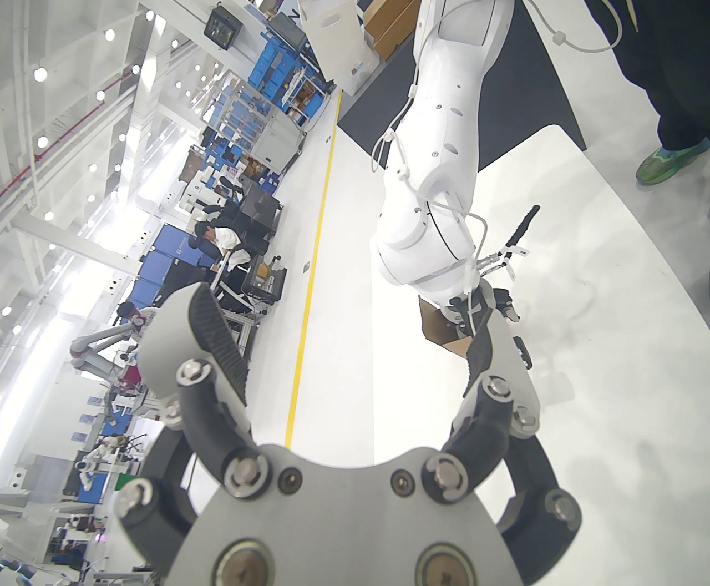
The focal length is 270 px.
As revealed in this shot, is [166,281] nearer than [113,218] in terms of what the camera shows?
Yes

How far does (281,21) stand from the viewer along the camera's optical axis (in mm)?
4611

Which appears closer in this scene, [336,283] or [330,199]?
[336,283]

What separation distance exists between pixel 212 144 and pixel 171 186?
1443 mm

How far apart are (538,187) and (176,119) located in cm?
802.2

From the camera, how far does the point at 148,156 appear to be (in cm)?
607.2

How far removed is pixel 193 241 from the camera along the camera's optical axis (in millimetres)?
4005

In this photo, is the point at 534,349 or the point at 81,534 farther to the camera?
the point at 81,534

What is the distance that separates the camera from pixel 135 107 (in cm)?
551.4

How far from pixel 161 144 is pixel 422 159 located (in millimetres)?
8203

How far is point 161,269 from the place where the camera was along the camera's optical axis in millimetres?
5039

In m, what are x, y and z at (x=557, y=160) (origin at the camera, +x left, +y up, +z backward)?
(-0.450, 0.291, -0.537)

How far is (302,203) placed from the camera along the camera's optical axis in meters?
4.085

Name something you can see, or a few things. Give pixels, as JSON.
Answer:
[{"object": "carton", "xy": [435, 326]}]

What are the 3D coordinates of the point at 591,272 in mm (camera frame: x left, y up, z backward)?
(-410, 41, -423)

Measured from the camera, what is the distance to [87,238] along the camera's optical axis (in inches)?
221.76

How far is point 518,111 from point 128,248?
7.407 meters

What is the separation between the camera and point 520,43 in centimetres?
85.1
